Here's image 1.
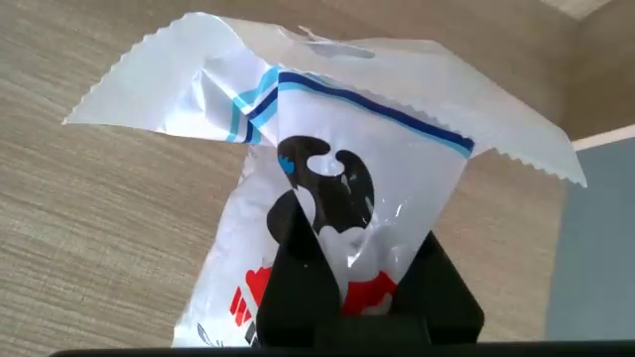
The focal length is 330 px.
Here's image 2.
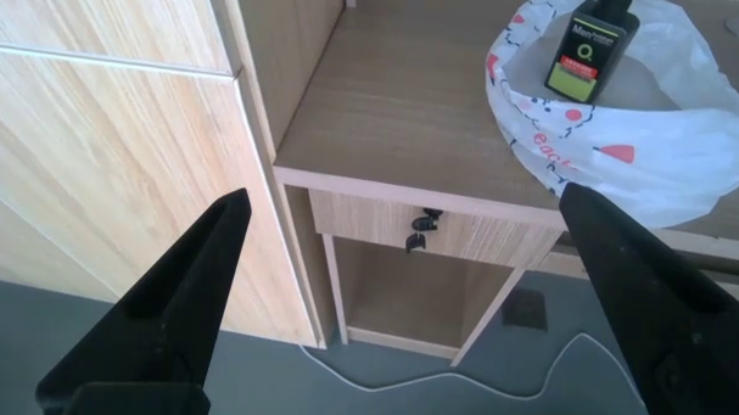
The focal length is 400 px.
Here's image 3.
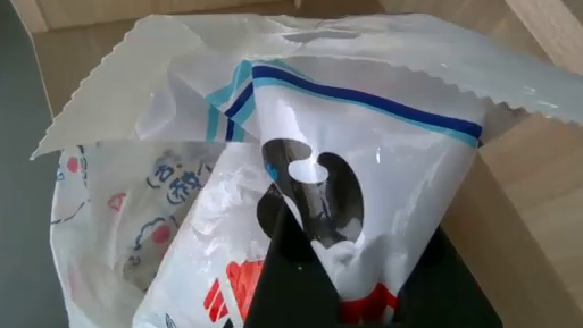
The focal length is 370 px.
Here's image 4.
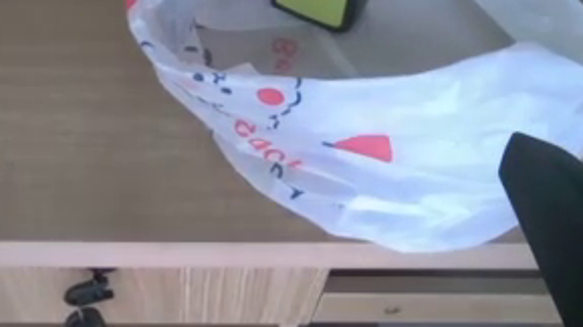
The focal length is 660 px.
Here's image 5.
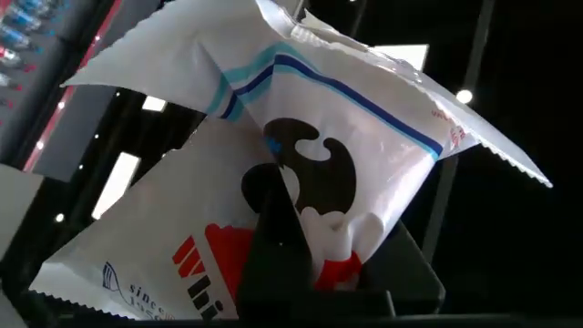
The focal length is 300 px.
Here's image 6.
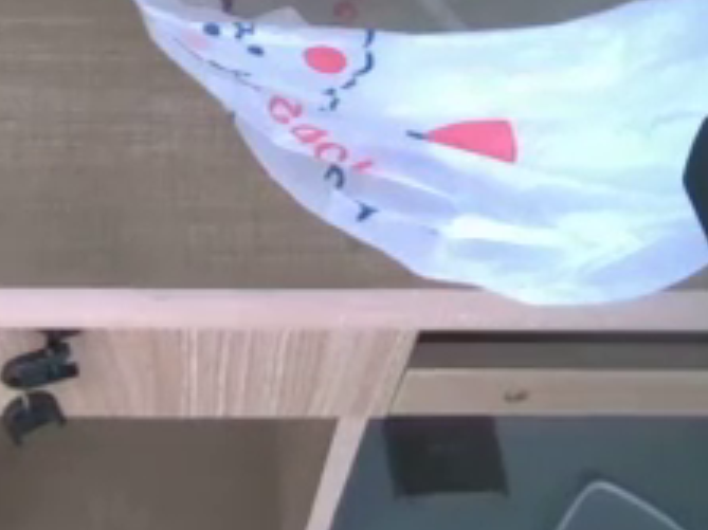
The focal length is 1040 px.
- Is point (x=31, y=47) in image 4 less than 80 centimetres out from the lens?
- Yes
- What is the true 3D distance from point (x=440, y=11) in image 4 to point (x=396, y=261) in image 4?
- 19.7 centimetres
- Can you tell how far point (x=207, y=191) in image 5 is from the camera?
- 11.1 centimetres
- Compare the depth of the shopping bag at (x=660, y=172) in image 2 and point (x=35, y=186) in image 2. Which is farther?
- Point (x=35, y=186) in image 2
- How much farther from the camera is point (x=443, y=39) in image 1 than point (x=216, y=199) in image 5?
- 17.8 centimetres
